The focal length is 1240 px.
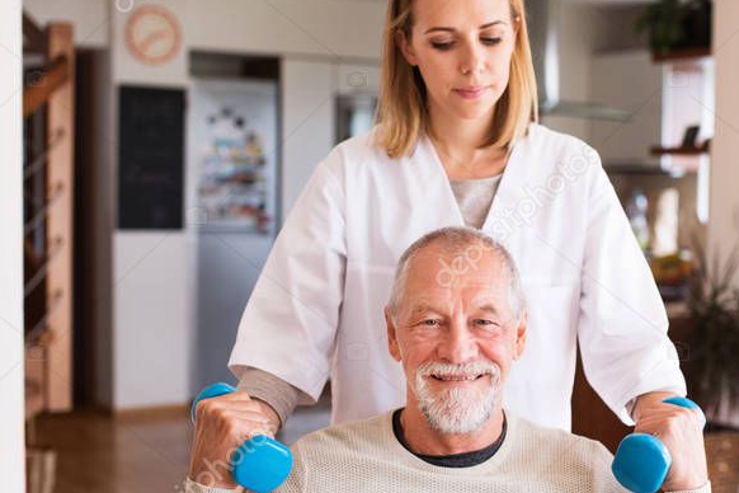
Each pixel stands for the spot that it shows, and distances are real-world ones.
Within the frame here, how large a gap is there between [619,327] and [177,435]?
5.04 meters

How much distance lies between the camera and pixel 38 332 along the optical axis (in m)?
4.91

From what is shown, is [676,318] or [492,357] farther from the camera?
[676,318]

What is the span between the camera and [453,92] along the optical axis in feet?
6.33

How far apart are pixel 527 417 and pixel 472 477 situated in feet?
1.04

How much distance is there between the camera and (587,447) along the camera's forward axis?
182 cm

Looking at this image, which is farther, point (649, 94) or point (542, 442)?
point (649, 94)

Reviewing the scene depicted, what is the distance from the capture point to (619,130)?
796 cm

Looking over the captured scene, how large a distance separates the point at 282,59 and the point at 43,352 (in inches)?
145

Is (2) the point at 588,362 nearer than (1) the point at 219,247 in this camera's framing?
Yes

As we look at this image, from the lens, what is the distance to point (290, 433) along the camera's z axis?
254 inches

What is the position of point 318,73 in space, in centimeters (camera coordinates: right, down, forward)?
(-32, -109, 790)

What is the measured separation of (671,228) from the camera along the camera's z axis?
7594 millimetres

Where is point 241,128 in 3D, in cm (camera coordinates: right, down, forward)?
(-77, -71, 764)

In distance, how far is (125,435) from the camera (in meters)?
6.75

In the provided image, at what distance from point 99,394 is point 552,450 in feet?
19.8

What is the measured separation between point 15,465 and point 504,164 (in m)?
1.34

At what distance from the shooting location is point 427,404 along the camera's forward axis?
1.76 meters

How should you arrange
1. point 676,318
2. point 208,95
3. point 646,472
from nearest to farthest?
point 646,472
point 676,318
point 208,95

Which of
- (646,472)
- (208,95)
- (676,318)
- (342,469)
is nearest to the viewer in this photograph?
(646,472)

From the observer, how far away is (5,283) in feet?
8.84

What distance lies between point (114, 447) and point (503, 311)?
195 inches

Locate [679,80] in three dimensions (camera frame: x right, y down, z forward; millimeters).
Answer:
(2004, -1071, 7924)
